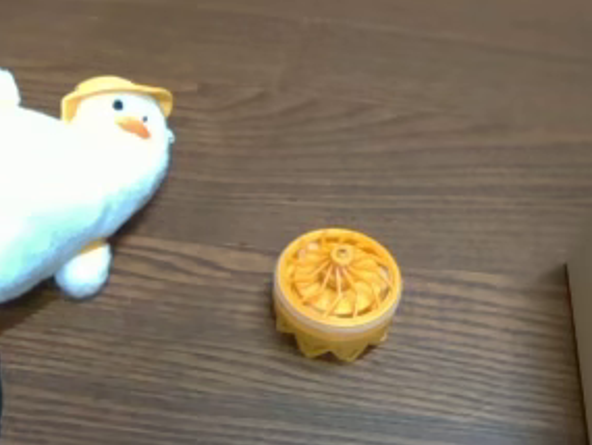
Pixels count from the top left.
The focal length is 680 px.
the yellow disc est. width (centimetres) ... 5
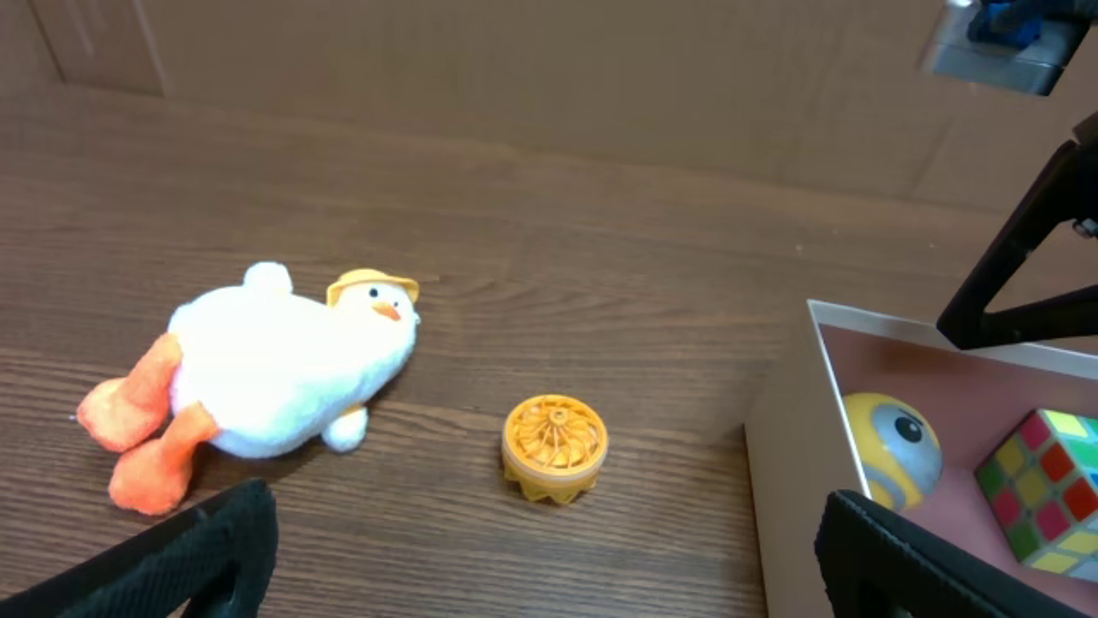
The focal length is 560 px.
the round yellow lattice toy @ 555,430 est. width (centimetres) ... 5
